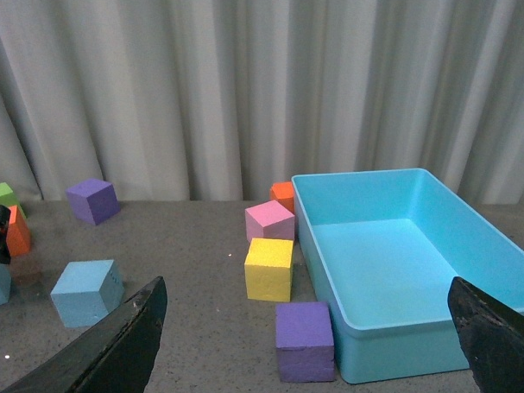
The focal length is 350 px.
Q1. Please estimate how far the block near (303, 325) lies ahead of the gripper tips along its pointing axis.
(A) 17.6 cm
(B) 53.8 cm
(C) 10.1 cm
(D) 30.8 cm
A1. (A)

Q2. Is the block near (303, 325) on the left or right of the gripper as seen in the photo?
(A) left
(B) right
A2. (B)

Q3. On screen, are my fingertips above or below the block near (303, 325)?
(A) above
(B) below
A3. (A)

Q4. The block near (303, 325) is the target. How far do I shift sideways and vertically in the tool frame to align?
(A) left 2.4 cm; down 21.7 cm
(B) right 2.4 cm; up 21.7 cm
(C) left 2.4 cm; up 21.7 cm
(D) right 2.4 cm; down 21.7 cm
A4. (D)

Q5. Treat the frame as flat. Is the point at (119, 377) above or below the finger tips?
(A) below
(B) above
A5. (A)

